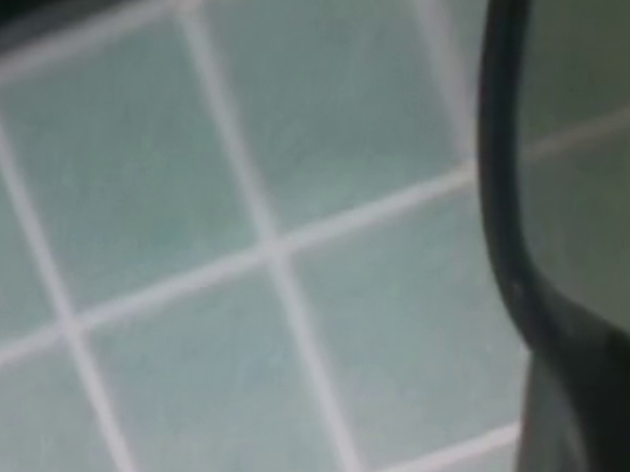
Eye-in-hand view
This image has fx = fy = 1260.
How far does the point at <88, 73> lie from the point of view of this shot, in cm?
22.9 cm
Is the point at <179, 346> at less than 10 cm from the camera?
nope
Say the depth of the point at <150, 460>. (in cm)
24.4 cm
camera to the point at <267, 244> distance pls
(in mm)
239 mm
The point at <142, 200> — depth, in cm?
23.5 cm
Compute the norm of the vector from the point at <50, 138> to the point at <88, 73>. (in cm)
1.4 cm
